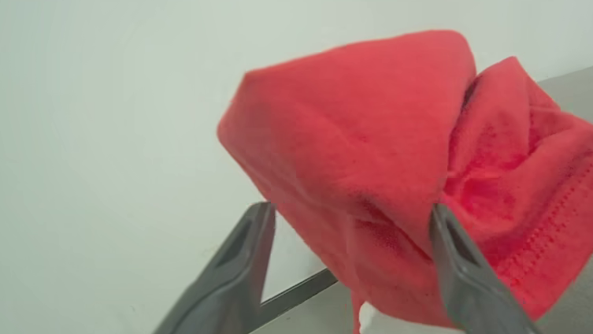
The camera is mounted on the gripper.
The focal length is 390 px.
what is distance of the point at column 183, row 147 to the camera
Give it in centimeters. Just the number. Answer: 58.8
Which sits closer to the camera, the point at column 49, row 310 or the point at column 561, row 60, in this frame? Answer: point at column 49, row 310
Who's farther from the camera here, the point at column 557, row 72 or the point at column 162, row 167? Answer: point at column 557, row 72
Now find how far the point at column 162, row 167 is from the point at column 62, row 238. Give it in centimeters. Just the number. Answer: 15.7
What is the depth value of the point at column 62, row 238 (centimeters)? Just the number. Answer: 54.1
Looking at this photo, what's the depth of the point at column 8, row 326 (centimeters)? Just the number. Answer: 53.7
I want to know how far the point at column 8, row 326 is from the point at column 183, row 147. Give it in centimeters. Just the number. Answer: 33.4
